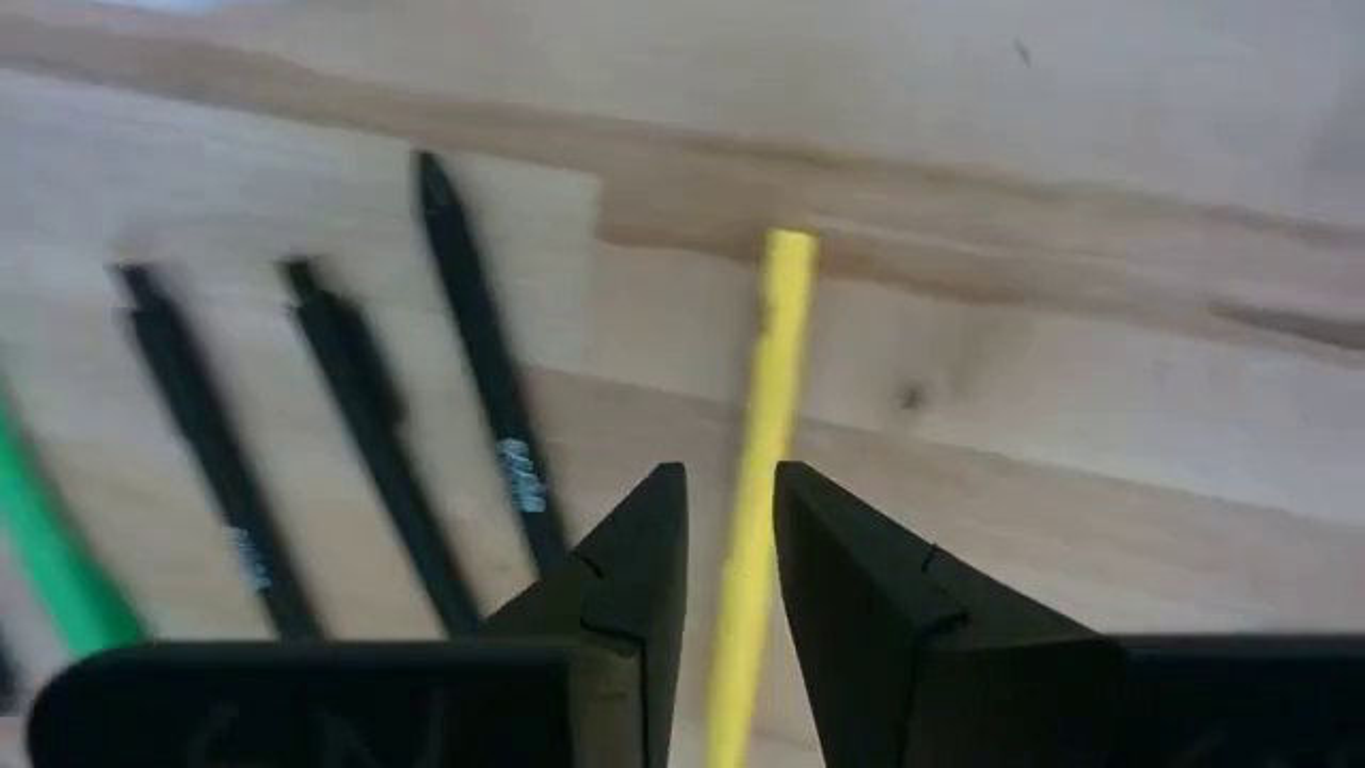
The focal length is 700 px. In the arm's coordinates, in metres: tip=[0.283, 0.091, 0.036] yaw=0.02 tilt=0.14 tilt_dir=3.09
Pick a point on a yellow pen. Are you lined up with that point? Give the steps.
Yellow pen: pixel (751, 491)
Spot straight below the gripper: (760, 408)
Gap right in the image ≈ -0.001 m
Gap up in the image ≈ -0.019 m
Image right, in the arm's axes = (cos(yaw), sin(yaw)) = (cos(0.02), sin(0.02)) = (1.000, 0.020)
Image up, in the arm's axes = (-sin(yaw), cos(yaw)) = (-0.020, 1.000)
Move = gap right × image right + gap up × image up = -0.001 × (1.000, 0.020) + (-0.019) × (-0.020, 1.000) = (-0.001, -0.019) m
Target = tip + move = (0.283, 0.091) + (-0.001, -0.019) = (0.282, 0.072) m
Distance to move = √((-0.001)² + (-0.019)²) = 0.019 m
Lined up (within 0.02 m)? 0.019 < 0.02, so yes
